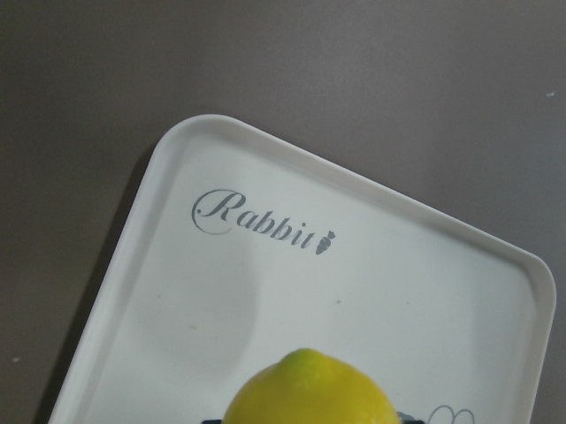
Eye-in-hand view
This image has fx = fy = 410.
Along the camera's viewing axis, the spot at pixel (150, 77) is 21.9 centimetres out.
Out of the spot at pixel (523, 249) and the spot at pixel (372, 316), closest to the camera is the spot at pixel (372, 316).
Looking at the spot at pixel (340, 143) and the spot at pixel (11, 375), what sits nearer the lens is the spot at pixel (11, 375).
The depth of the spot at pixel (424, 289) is 28.0 centimetres.
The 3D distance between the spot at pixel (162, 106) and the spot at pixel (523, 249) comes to 28.1 centimetres.
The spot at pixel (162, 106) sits 22.1 centimetres from the camera.
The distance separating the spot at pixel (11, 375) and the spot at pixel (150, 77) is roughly 16.2 centimetres.
